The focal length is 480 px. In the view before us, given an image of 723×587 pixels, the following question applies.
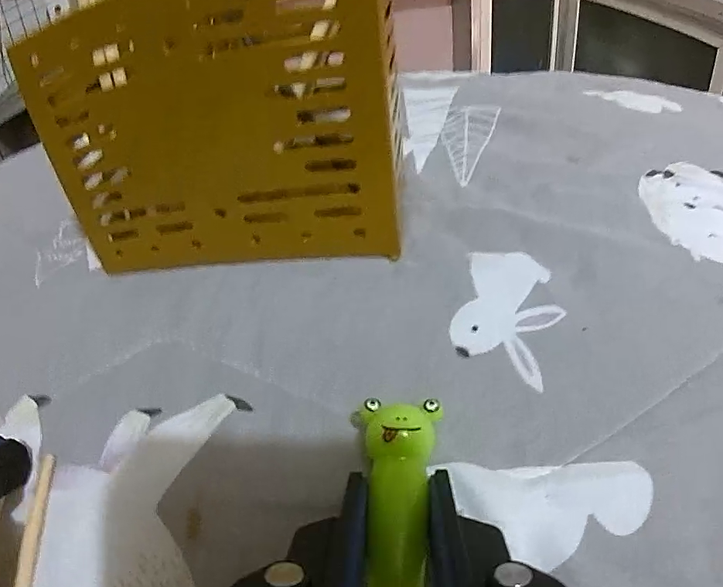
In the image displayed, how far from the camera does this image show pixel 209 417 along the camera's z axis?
0.502 feet

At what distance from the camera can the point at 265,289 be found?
0.637 feet

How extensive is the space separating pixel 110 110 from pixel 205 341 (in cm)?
10.1

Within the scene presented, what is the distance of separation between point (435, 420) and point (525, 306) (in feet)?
0.198

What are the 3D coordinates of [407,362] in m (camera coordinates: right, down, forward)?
(0.016, 0.023, 0.159)

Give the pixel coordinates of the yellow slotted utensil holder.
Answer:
(232, 123)

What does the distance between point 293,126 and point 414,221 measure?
7.4cm

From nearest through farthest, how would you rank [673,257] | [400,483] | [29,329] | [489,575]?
[489,575] < [400,483] < [673,257] < [29,329]

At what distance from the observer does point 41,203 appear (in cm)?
29.6

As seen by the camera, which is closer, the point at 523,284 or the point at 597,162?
the point at 523,284

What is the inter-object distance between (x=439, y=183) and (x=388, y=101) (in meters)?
0.082

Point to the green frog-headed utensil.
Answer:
(396, 534)

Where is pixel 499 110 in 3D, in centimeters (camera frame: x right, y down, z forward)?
(8.5, -12.0, 28.2)

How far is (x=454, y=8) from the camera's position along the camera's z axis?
1090 mm

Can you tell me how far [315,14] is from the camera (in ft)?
0.444

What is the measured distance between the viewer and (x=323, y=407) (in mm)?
150

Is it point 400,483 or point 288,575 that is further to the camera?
point 400,483

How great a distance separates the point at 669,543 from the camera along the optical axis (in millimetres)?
100

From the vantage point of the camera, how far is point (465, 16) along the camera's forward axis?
1.083m
